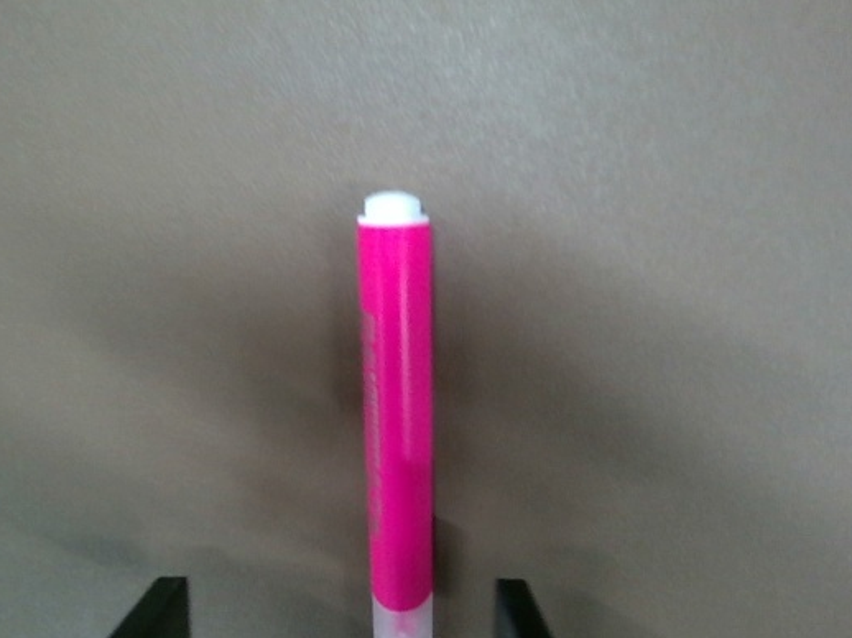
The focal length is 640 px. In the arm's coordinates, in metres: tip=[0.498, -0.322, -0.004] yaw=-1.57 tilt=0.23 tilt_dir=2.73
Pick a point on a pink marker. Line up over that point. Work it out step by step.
Pink marker: at (393, 222)
Going straight down, the gripper lands at: (345, 589)
Gap right in the image ≈ 0.015 m
Gap up in the image ≈ 0.097 m
Image right, in the arm's axes = (cos(yaw), sin(yaw)) = (cos(-1.57), sin(-1.57)) = (0.001, -1.000)
Image up, in the arm's axes = (-sin(yaw), cos(yaw)) = (1.000, 0.001)
Move = gap right × image right + gap up × image up = 0.015 × (0.001, -1.000) + 0.097 × (1.000, 0.001) = (0.097, -0.015) m
Goal = tip + move = (0.498, -0.322) + (0.097, -0.015) = (0.595, -0.337) m
Distance to move = √(0.097² + (-0.015)²) = 0.098 m
Lined up before the move (within 0.02 m)? 0.098 ≥ 0.02, so no
